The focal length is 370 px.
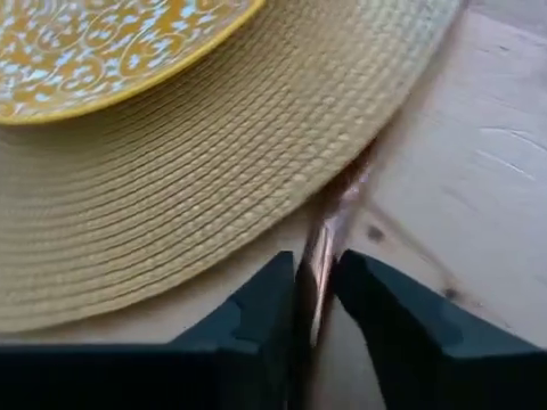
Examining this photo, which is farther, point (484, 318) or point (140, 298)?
point (140, 298)

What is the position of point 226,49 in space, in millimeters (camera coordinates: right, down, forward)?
(-16, -53, 127)

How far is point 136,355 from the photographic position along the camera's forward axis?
3.6cm

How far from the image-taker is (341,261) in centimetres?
9.0

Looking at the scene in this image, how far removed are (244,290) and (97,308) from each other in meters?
0.049

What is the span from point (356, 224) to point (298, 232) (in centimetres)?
1.5

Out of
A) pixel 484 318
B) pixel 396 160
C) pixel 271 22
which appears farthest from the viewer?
pixel 271 22

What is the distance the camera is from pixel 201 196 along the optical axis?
0.107m

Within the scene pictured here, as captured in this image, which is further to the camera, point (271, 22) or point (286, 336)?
point (271, 22)

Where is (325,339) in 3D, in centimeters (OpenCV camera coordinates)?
(1.2, 3.1, 8.5)

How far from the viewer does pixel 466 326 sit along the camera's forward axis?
0.205ft

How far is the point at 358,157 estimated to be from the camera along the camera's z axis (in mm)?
100

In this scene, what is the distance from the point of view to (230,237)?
9.6 centimetres

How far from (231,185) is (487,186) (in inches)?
2.60

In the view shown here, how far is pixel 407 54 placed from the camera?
0.358 ft

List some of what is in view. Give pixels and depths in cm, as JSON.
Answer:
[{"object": "thin copper-coloured knife", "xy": [325, 245], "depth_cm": 9.2}]

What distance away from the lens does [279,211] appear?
96 mm

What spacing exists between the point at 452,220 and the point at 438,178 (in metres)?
0.012
